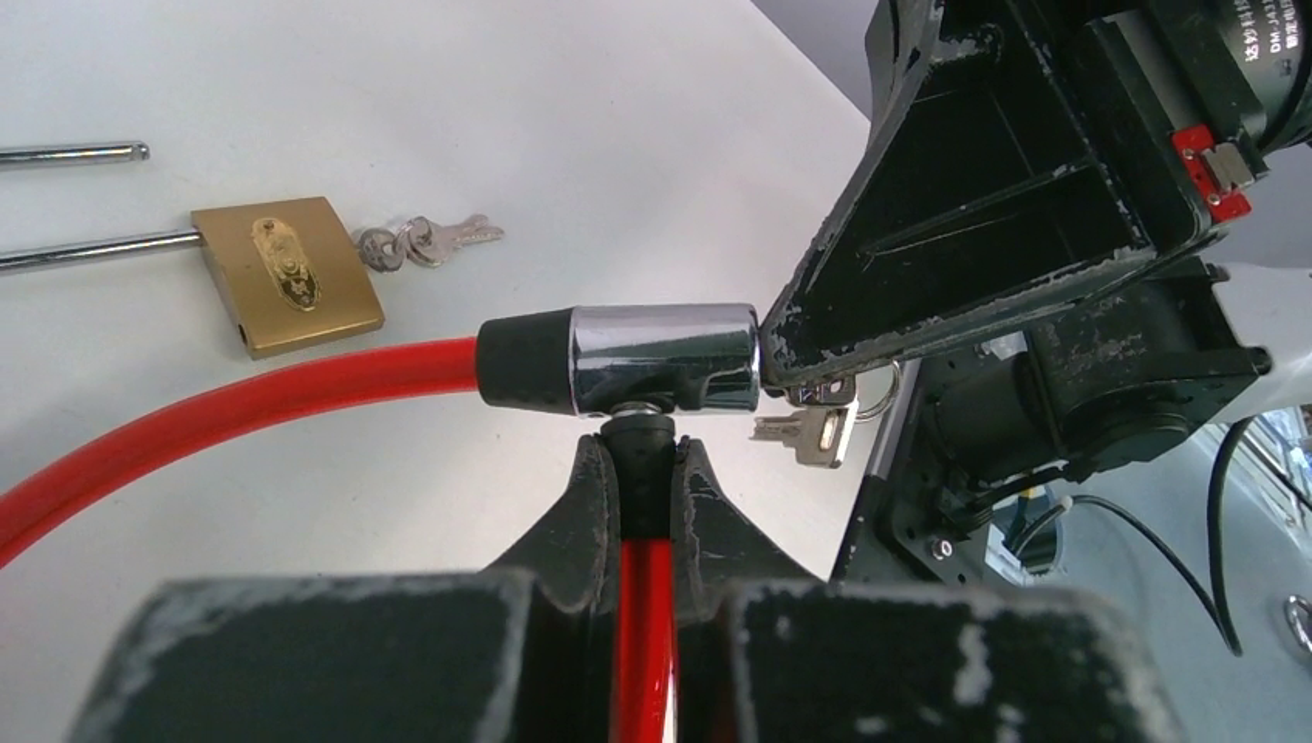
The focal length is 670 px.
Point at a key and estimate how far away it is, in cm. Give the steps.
Location: (813, 432)
Edges: (802, 410), (812, 465)
Span in pixels = √((812 - 802)² + (465 - 410)²) = 56 px
Real span ≈ 1.3 cm
Depth = focal length · real span / span in pixels = 670 · 1.3 / 56 = 15.6 cm
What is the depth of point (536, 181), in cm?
33.0
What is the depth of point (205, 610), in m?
0.03
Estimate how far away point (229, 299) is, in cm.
22.1
